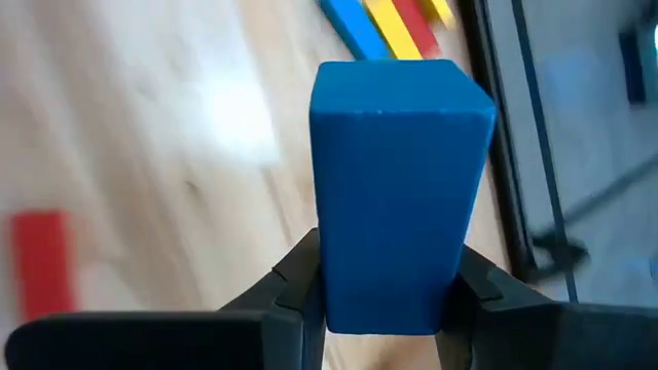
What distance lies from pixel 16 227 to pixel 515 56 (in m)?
0.469

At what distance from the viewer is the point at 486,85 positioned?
0.350 m

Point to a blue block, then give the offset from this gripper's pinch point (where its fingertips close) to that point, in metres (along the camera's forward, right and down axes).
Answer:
[400,195], offset (-0.046, 0.002, -0.017)

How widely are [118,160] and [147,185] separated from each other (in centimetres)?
2.4

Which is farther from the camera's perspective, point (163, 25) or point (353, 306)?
point (163, 25)

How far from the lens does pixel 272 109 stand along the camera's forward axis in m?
0.267

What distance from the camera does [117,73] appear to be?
222mm

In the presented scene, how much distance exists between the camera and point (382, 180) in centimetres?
6.1

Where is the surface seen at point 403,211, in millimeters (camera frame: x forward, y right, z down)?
(65, 14, 5)

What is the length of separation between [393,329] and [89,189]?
224 mm

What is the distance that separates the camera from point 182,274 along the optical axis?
245mm

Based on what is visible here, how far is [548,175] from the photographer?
427 mm

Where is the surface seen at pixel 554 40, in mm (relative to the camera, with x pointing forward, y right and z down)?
(440, 295, -194)

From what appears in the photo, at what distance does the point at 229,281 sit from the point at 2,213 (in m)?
0.145

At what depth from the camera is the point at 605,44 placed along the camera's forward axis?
0.499 meters

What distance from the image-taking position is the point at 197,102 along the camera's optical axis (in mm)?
243

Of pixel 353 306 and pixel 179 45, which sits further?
pixel 179 45

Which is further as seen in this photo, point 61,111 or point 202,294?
point 202,294
